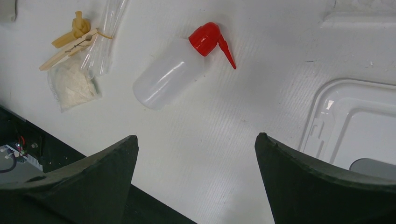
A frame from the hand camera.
[request] is the camera less than 20 cm away from point (288, 188)
(a) Yes
(b) No
[reply] (a) Yes
[request] I want to know how far the squeeze bottle seen at (170, 74) is from the camera.
(a) 13 cm
(b) 27 cm
(c) 60 cm
[reply] (b) 27 cm
[request] Please tell me the depth of the beige packet seen at (73, 87) as seen from the camera.
(a) 66 cm
(b) 22 cm
(c) 12 cm
(d) 38 cm
[reply] (d) 38 cm
